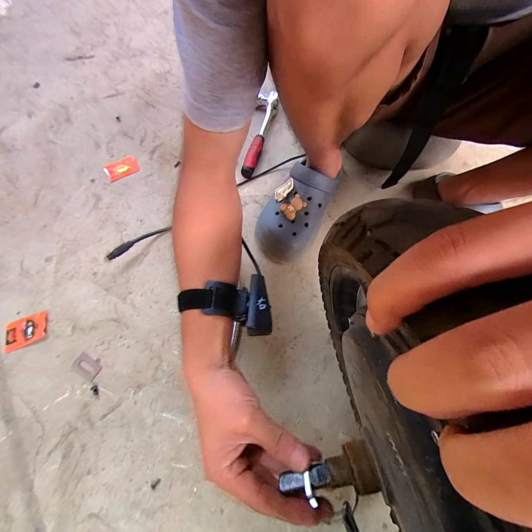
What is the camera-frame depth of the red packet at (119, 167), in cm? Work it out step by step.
Edges: (106, 174), (137, 161)
True size parallel to the image plane ≈ 7.8 cm
Apparent size = √((137 - 106)² + (174 - 161)²) = 34 px
Focal length ≈ 260 px
Distance from the camera = focal length × true size / apparent size = 260 × 7.8 / 34 = 59.6 cm
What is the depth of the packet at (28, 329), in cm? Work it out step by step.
Edges: (3, 352), (47, 312)
True size parallel to the image plane ≈ 10.2 cm
Apparent size = √((47 - 3)² + (352 - 312)²) = 59 px
Distance from the camera = focal length × true size / apparent size = 260 × 10.2 / 59 = 44.9 cm
